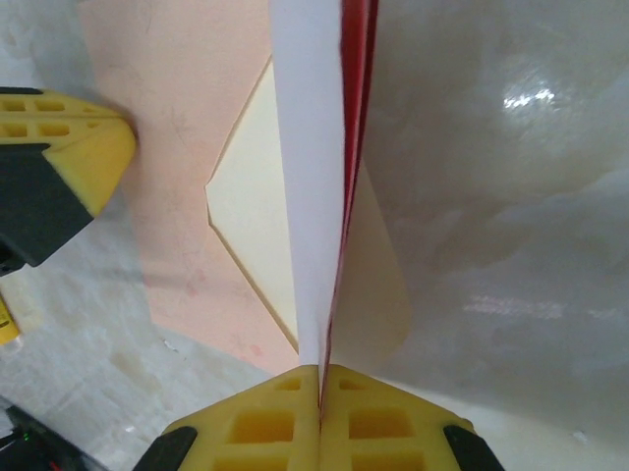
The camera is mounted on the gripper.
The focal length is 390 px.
Prompt: Is the distance from the camera to pixel (257, 400) smaller than the distance from the camera to pixel (507, 190)? Yes or no?
Response: yes

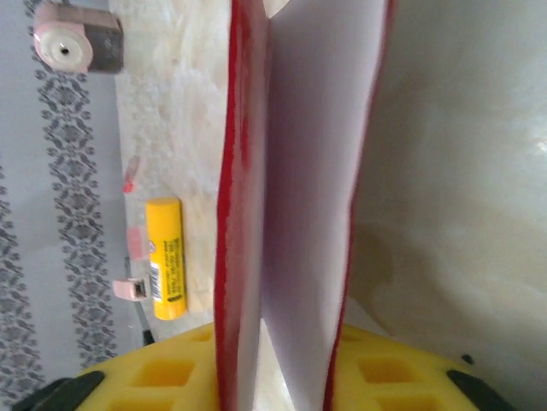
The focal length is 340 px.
Prompt: Is the distance from the camera to pixel (388, 173) smaller than the distance from the camera to pixel (510, 332)? Yes or no?
Response: no

